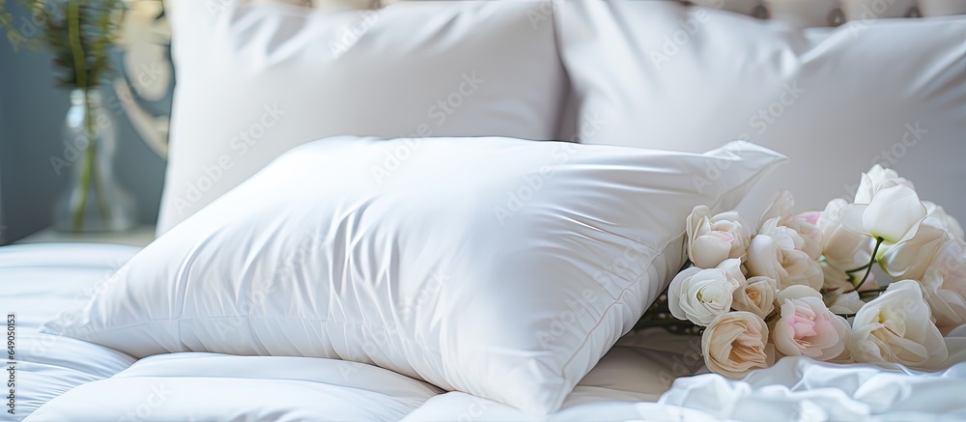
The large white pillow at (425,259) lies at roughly 1.15 m from the camera.
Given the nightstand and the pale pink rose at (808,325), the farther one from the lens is the nightstand.
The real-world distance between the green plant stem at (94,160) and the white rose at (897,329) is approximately 1.25 m.
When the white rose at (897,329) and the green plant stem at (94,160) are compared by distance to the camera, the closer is the white rose.
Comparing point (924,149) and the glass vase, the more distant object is the glass vase.
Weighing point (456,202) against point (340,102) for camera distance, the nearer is point (456,202).
